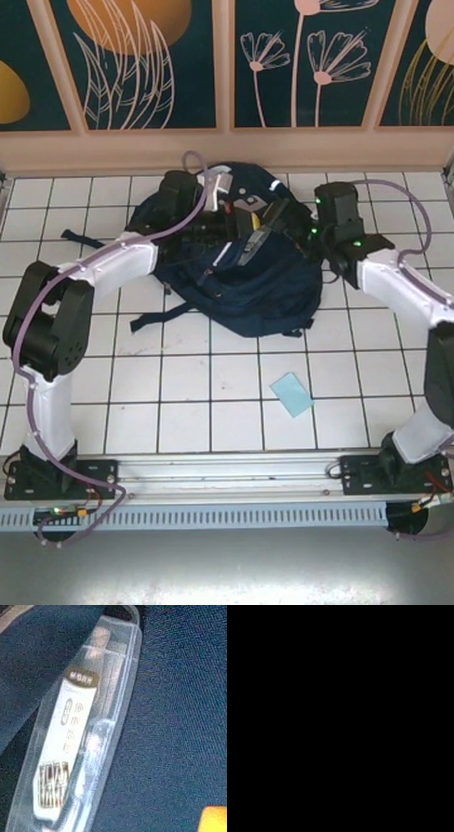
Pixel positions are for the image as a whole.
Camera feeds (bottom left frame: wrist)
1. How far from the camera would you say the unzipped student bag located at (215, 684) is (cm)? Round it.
Around 18 cm
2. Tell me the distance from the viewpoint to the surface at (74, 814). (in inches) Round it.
Around 8 in
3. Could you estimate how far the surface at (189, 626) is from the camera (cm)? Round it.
Around 18 cm
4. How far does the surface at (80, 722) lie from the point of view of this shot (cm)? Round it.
Around 21 cm
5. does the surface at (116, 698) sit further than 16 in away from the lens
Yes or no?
No
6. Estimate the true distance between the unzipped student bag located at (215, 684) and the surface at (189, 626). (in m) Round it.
Around 0.03 m
